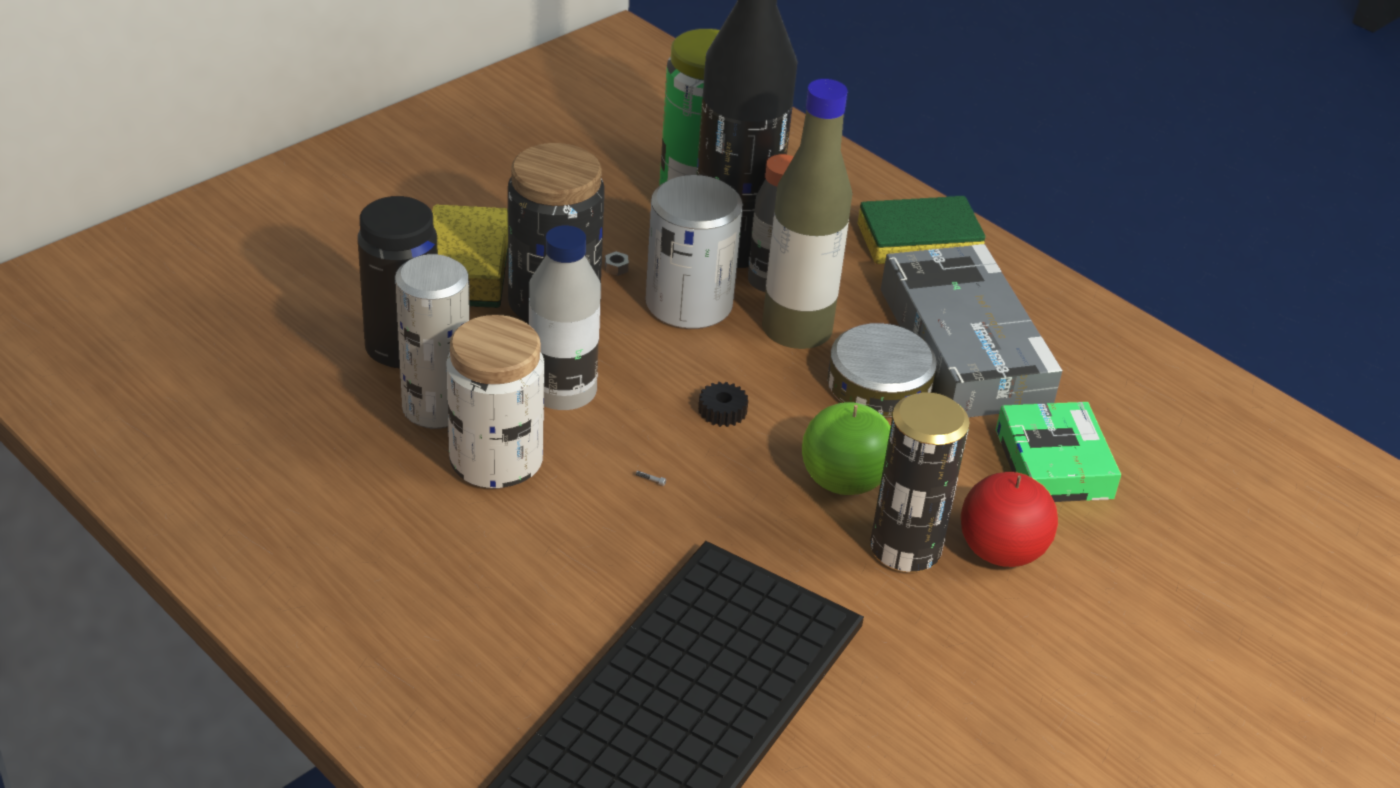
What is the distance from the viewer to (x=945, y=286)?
153.6 cm

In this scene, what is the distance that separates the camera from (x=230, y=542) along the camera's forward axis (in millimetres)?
1313

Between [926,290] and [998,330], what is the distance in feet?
0.24

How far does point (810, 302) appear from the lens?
1.49m

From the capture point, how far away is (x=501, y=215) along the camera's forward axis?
1.58 metres

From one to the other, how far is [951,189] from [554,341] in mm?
2036

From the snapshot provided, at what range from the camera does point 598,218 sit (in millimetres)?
1470

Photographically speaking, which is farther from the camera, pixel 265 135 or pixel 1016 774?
pixel 265 135

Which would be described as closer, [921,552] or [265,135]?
[921,552]

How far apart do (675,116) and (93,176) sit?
19.82 inches

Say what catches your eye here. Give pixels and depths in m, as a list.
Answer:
- box [971,328]: 1.494 m
- can [428,333]: 1.353 m

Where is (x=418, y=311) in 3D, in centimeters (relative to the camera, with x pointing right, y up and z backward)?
(-20.6, 6.0, -134.0)

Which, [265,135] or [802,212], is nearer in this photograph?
[802,212]

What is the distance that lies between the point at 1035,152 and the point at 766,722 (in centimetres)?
240.9

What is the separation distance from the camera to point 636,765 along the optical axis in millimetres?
1165

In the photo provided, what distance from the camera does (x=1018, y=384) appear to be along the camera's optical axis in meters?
1.46

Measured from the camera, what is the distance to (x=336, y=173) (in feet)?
5.49

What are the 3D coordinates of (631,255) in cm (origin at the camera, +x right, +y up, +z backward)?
(-6.0, 12.1, -160.7)
